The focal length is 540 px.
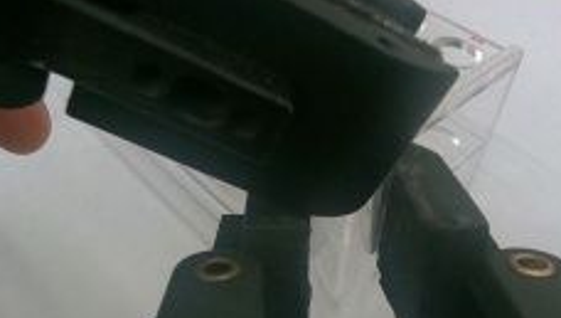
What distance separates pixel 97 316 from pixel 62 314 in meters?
0.012

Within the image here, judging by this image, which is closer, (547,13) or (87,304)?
(87,304)

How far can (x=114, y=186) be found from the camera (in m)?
0.226

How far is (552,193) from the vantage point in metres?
0.230

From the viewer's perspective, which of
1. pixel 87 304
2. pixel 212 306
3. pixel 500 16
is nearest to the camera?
pixel 212 306

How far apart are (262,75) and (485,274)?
45 mm

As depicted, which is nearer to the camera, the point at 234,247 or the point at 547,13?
the point at 234,247

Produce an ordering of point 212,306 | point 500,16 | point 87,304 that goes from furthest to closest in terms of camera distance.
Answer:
1. point 500,16
2. point 87,304
3. point 212,306

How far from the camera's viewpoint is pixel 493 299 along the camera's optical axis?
0.224ft

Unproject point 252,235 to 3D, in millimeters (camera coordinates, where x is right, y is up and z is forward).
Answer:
(-4, -11, 76)

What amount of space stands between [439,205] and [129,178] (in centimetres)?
17.5

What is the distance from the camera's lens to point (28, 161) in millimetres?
235

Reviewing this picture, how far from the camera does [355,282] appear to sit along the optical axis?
19.4cm

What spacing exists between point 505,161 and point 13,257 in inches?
8.29

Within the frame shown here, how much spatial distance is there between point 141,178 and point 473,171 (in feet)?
0.477

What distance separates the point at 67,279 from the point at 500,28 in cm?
28.0

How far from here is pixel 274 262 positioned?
0.077 metres

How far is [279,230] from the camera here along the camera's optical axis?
7.6 cm

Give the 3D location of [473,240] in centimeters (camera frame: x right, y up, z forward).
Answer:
(2.7, -1.2, 7.4)

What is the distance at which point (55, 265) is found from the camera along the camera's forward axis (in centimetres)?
19.7

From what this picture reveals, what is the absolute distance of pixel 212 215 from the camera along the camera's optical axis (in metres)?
0.216

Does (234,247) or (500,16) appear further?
(500,16)

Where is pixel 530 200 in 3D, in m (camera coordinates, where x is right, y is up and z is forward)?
(0.109, -0.018, 0.227)
